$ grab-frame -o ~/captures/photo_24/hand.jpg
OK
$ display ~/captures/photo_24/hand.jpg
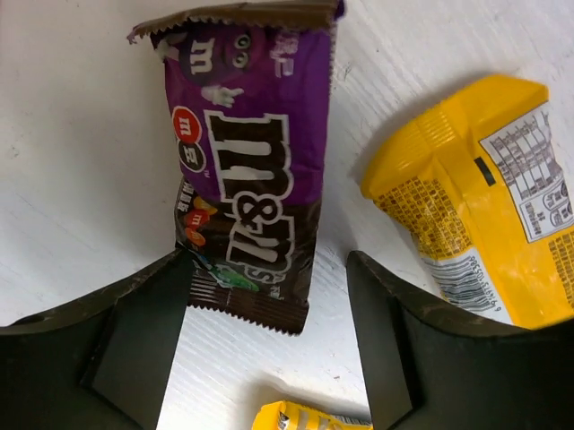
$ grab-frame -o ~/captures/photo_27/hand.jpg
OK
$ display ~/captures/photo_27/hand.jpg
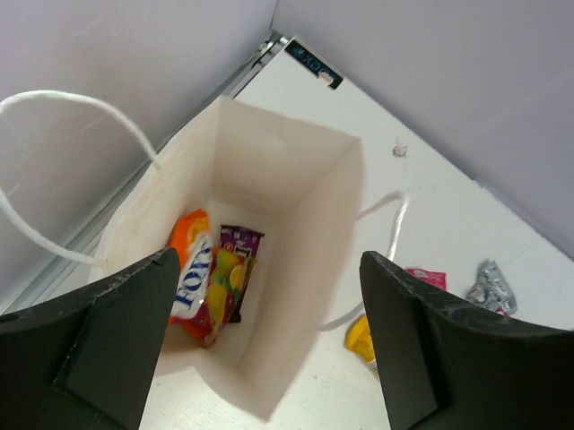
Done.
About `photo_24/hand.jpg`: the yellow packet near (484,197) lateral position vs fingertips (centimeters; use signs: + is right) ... 7
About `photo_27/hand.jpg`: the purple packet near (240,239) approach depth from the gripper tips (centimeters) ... 20
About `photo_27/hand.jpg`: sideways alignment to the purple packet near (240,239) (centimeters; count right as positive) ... -5
